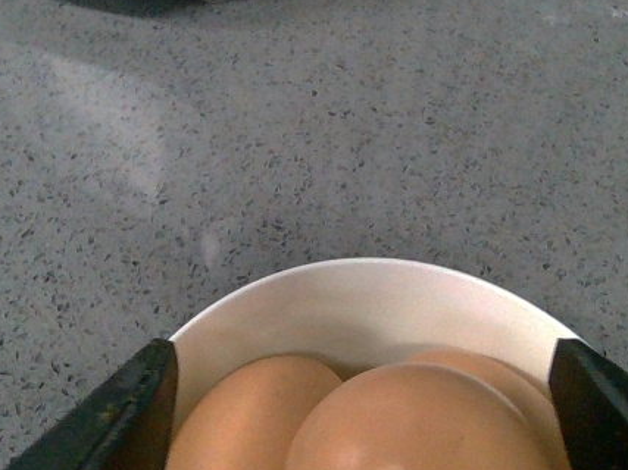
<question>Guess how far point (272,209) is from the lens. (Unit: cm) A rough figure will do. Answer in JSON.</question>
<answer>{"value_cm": 21}</answer>
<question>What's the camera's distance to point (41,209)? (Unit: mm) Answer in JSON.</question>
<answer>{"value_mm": 210}</answer>
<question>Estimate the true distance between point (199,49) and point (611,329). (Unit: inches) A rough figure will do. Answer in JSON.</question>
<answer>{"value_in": 8}</answer>
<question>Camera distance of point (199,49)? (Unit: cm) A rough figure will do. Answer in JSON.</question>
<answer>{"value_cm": 27}</answer>
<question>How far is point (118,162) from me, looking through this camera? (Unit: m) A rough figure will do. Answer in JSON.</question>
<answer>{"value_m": 0.23}</answer>
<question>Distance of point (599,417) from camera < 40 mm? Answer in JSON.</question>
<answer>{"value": false}</answer>
